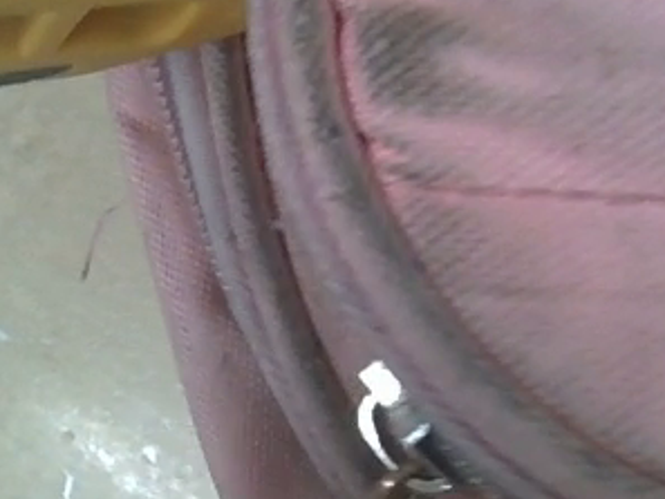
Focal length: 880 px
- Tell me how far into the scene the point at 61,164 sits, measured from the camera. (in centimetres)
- The depth is 18.8 cm.
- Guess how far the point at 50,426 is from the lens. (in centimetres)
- That's 18.6 cm.
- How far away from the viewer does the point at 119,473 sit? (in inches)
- Close to 7.1 in.
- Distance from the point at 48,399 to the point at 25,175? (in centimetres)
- Around 4.9 cm.
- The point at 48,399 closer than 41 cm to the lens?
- Yes.
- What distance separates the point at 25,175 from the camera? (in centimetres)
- Roughly 19.0 cm from the viewpoint.
